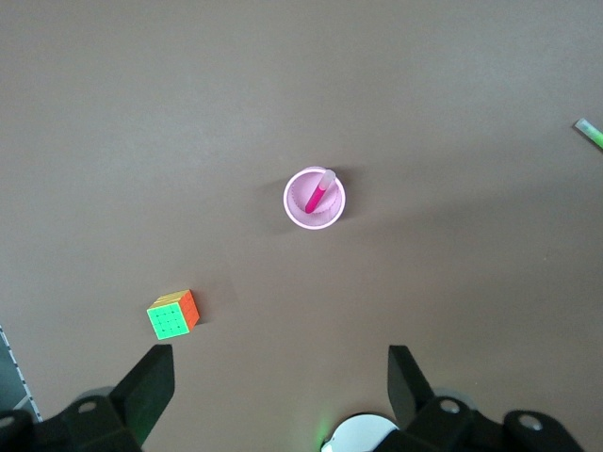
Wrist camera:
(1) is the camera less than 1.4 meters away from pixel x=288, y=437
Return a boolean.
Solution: True
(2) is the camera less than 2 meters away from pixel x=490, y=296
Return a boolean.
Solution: True
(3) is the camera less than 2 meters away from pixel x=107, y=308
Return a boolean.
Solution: True
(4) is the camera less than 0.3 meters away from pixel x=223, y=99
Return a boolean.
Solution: False
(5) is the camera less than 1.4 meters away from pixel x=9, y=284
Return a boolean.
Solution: True
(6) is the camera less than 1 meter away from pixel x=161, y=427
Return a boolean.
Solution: True
